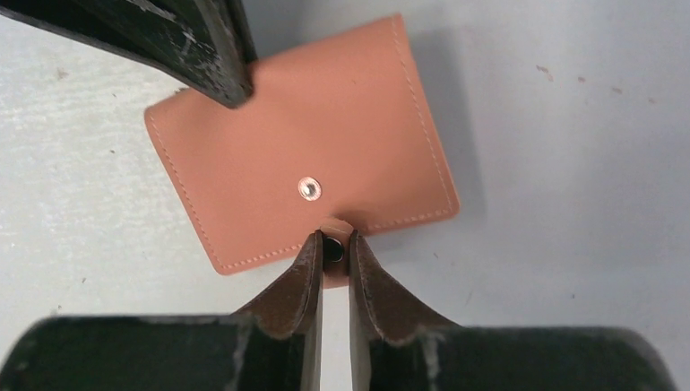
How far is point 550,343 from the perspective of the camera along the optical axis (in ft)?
0.10

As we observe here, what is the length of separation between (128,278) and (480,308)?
0.549 feet

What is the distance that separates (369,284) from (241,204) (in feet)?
0.25

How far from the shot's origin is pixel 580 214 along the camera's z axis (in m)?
0.17

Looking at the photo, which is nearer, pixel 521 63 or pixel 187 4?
pixel 187 4

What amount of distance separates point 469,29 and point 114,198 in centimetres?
16.7

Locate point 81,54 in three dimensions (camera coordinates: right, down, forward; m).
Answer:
(-0.108, -0.058, 0.157)

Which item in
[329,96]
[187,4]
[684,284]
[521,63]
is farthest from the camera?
[684,284]

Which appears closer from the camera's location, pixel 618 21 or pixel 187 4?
pixel 187 4

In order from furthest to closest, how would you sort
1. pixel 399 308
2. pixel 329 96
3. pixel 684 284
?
pixel 684 284, pixel 329 96, pixel 399 308

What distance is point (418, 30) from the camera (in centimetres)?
15.2

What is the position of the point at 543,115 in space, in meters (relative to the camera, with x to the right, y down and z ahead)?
(0.081, -0.033, 0.158)

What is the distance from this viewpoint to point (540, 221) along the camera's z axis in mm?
170

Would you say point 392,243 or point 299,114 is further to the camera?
point 392,243

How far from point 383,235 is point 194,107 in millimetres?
94

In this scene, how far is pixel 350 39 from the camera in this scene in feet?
0.41

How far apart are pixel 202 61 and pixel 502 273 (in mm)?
151

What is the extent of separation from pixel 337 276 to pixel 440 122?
2.97 inches

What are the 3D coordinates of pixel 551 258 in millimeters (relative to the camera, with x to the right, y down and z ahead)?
(93, 28, 174)

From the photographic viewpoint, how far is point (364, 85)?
0.13 m

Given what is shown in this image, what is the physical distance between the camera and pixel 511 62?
6.05 inches

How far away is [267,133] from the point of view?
14.2 centimetres

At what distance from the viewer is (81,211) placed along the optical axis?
0.570 feet
